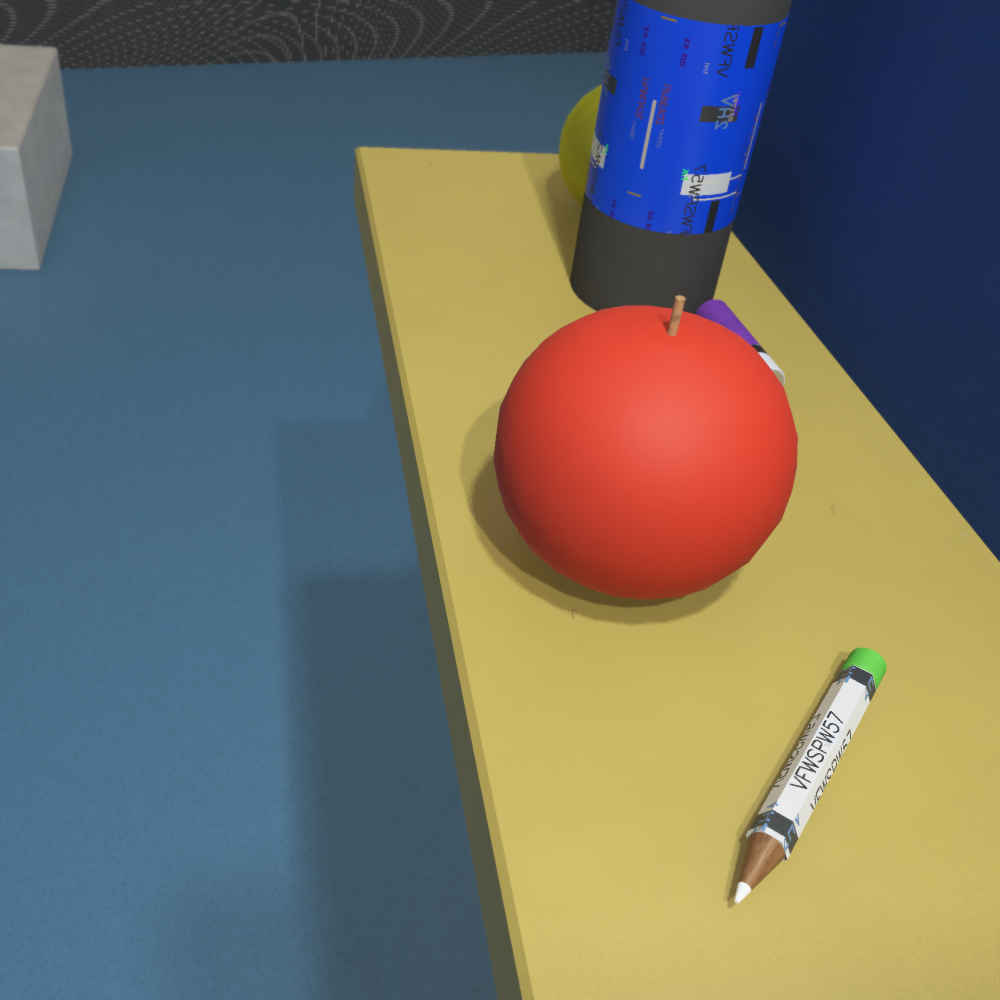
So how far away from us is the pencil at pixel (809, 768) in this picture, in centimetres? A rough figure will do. 26 centimeters
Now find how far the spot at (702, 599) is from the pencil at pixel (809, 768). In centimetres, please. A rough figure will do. 7 centimeters
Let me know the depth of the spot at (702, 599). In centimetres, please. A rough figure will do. 31 centimeters
